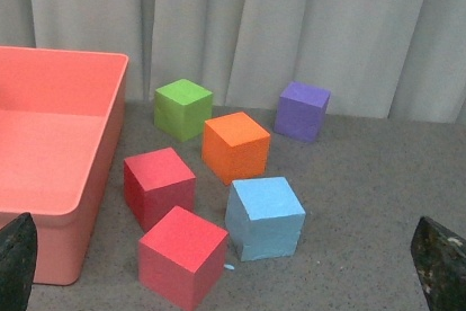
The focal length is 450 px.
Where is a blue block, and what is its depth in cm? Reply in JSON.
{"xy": [267, 218], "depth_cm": 42.9}
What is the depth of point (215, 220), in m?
0.51
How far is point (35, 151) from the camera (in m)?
0.60
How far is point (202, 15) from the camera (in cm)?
65.8
